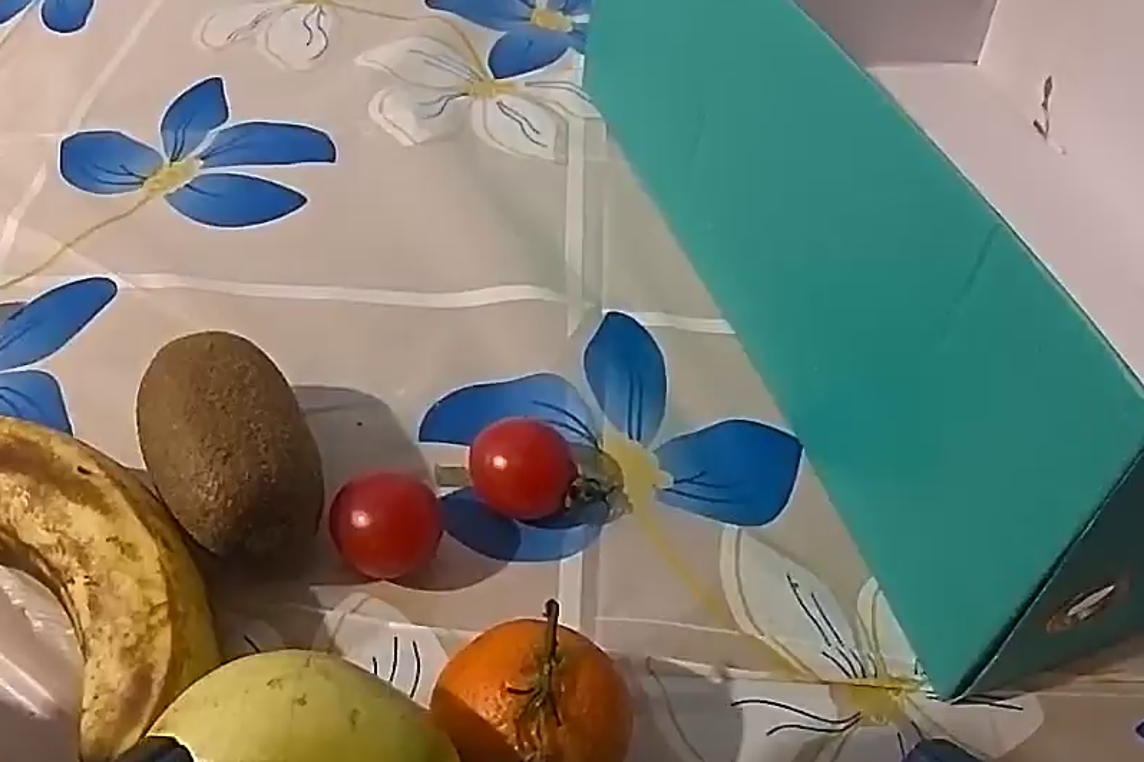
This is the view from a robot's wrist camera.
Let me know the depth of the teal box at pixel (829, 53).
=> 0.237 m
is the kiwi at pixel (231, 454) over 0.06 m wide
Yes or no?
=> no
